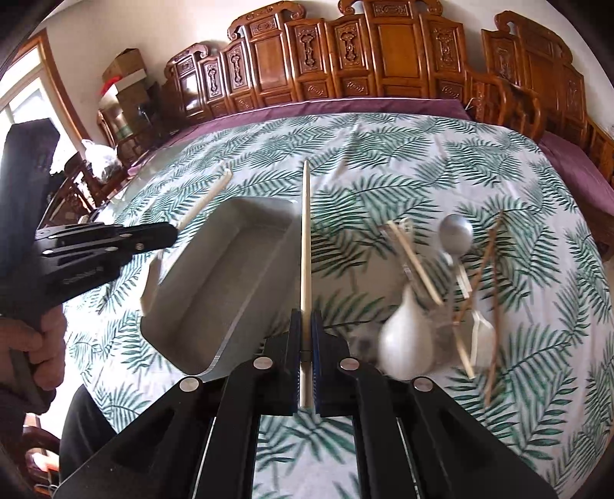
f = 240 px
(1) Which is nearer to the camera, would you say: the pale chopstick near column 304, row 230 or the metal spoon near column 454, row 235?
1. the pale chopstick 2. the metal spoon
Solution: 1
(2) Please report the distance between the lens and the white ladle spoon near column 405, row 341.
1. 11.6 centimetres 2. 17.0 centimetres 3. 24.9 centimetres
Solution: 2
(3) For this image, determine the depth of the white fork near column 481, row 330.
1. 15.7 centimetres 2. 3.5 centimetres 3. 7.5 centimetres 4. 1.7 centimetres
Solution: 1
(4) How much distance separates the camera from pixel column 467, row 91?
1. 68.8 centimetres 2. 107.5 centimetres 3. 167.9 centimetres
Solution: 1
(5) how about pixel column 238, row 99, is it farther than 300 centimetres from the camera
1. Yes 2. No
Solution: 2
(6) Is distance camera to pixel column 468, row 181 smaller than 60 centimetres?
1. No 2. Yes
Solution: 2
